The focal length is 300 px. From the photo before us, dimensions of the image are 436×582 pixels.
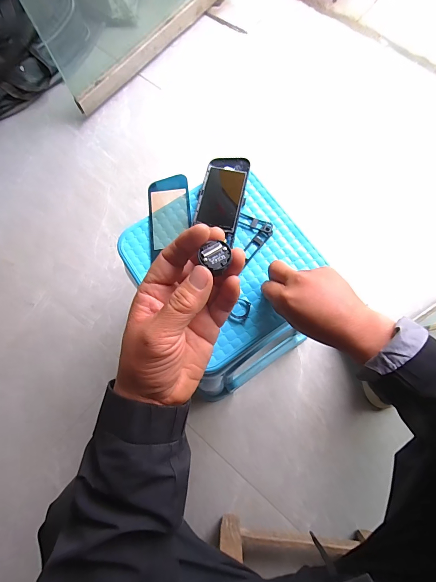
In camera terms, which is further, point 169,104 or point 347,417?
point 169,104

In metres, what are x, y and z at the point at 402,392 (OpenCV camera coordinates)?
(0.195, 0.107, 0.316)

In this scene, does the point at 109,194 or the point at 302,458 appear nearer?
the point at 302,458

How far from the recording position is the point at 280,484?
78.3 centimetres

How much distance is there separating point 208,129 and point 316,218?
2.110 ft

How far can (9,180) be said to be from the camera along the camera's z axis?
1.025 m

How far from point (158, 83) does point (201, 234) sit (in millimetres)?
1191

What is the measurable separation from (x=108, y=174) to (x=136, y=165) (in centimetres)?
10.4

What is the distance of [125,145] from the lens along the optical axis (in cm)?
107.1

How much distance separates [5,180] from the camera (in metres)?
1.027

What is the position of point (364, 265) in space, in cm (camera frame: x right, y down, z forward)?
(69.0, -11.8, 141.5)

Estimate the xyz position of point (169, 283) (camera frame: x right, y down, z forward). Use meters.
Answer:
(-0.042, -0.006, 0.259)

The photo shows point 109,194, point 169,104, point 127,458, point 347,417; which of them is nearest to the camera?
point 127,458

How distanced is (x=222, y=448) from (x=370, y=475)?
0.386 m

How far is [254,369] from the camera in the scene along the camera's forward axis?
2.380ft

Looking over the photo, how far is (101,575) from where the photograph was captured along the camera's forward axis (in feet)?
0.764

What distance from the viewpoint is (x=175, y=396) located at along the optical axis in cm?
25.7

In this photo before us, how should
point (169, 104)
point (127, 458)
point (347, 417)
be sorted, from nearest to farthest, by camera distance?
point (127, 458) < point (347, 417) < point (169, 104)

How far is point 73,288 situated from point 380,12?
1.726 metres

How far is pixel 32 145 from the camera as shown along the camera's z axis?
106.2cm

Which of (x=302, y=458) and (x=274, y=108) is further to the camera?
(x=274, y=108)

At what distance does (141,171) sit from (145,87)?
355 mm

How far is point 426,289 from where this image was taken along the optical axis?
1.224 meters
